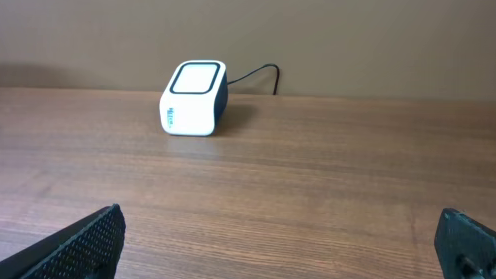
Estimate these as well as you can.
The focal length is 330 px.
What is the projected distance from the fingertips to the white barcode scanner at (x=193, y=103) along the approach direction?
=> 377 millimeters
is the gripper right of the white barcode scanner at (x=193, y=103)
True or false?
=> true
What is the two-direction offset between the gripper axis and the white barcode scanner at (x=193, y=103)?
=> 134 millimeters left and 133 millimeters down
